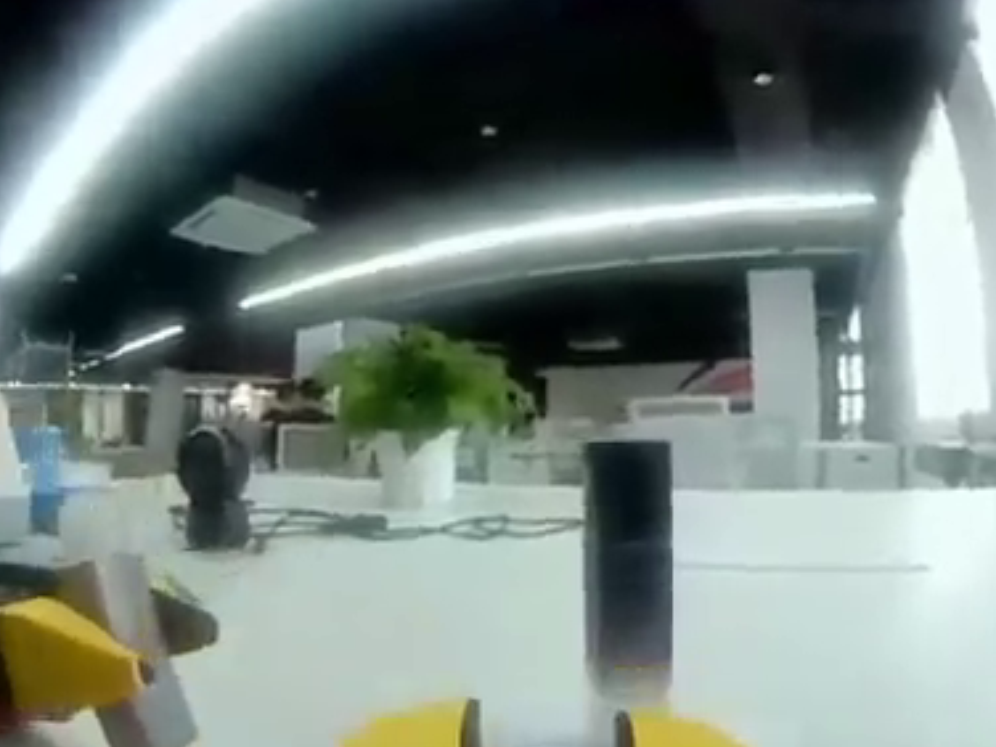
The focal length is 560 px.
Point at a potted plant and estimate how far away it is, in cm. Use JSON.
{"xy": [414, 388], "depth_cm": 88.1}
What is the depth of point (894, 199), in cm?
336.7
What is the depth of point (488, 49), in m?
2.144
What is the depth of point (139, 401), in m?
4.075
